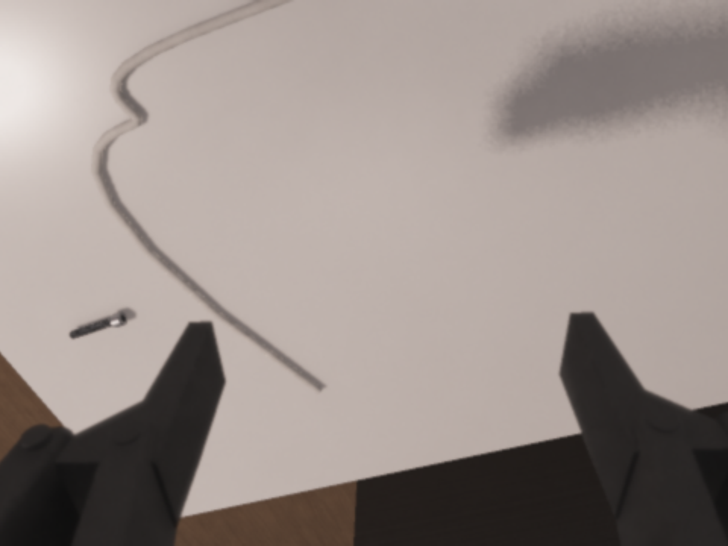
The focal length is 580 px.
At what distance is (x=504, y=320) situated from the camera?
0.24m

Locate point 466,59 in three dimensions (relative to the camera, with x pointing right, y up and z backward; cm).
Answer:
(3.4, 7.0, -18.9)

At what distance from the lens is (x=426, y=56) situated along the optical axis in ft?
0.62

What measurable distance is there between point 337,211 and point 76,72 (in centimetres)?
9.9

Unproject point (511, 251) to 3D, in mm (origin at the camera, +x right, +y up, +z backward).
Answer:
(58, 9, -226)

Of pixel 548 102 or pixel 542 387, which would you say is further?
pixel 542 387

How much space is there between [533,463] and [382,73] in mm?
600

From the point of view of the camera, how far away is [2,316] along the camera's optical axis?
25.1 cm

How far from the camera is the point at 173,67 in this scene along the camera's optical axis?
19.3 cm

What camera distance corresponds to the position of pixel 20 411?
1.19 metres

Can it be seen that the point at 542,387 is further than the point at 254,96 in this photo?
Yes

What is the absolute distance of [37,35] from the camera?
0.622 ft

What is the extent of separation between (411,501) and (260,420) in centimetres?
47.2

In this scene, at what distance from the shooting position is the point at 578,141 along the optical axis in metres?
0.20

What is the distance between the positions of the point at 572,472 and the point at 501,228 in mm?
529

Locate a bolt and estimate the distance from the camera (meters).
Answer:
[100, 325], 0.246 meters

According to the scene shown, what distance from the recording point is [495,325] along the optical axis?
0.25 m
